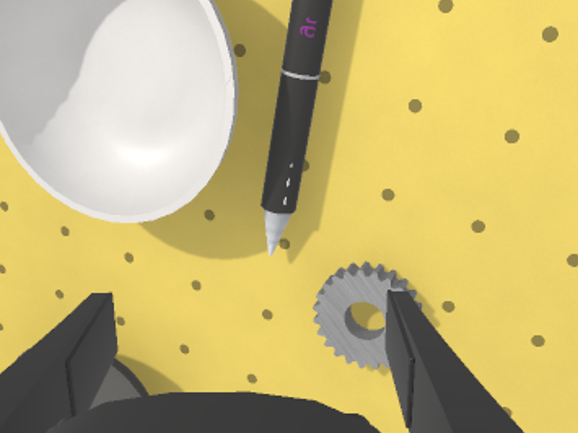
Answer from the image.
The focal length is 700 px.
- how far the gear near (x=342, y=319) from the bowl near (x=108, y=75)
A rough figure will do.
- I'd say 13 cm.
- What's farther from the viewpoint: the marker near (x=298, y=85) or point (x=116, y=311)?
- I think point (x=116, y=311).
- What distance separates the bowl near (x=108, y=75) from the camera? A rough figure will do.
- 28 cm.
- Range to point (x=116, y=300)? A rough figure will do.
- Around 32 cm.
- Which lies at a shorter distance from the camera: point (x=65, y=23) or point (x=494, y=75)?
- That would be point (x=494, y=75).
